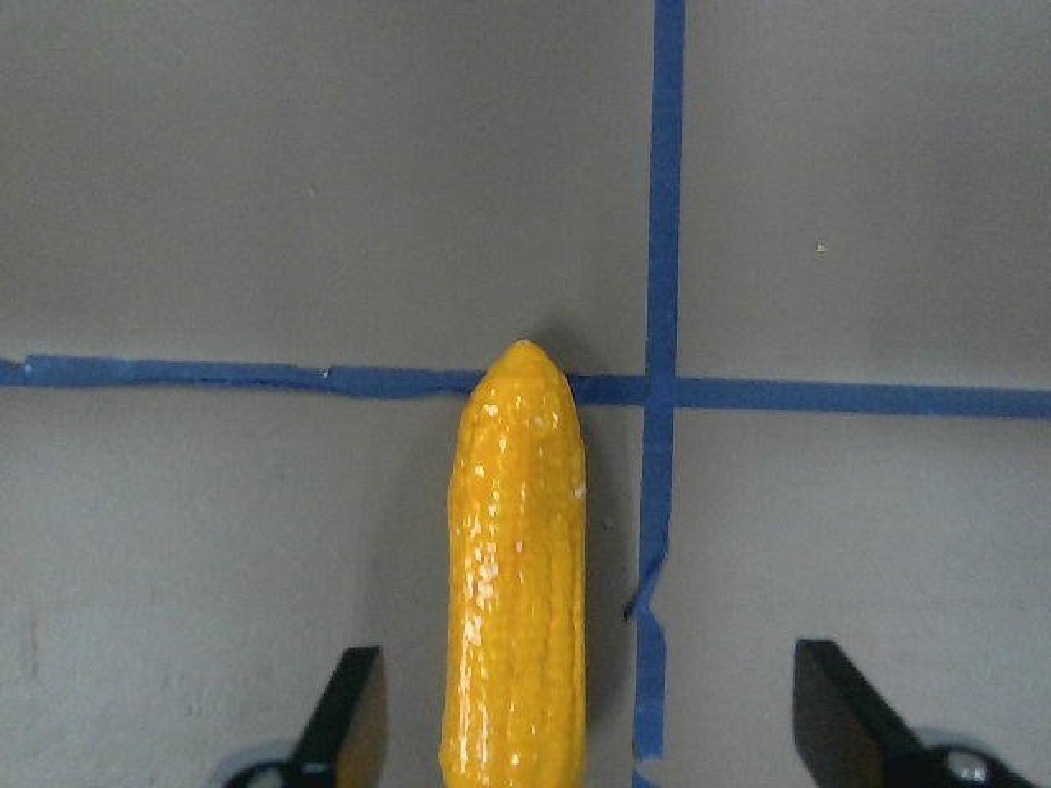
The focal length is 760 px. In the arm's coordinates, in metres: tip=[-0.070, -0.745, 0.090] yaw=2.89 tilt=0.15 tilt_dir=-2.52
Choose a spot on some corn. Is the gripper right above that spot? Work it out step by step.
Corn: pixel (513, 726)
Spot straight below the gripper: (559, 615)
Gap right in the picture ≈ -0.012 m
Gap up in the picture ≈ -0.029 m
Picture right, in the arm's axes = (cos(yaw), sin(yaw)) = (cos(2.89), sin(2.89)) = (-0.969, 0.249)
Picture up, in the arm's axes = (-sin(yaw), cos(yaw)) = (-0.249, -0.969)
Move = gap right * picture right + gap up * picture up = -0.012 * (-0.969, 0.249) + (-0.029) * (-0.249, -0.969) = (0.019, 0.025) m
Target = tip + move = (-0.070, -0.745) + (0.019, 0.025) = (-0.051, -0.720) m
Length of the move = sqrt(0.019^2 + 0.025^2) = 0.031 m
Lined up (within 0.02 m)? 0.031 >= 0.02, so no
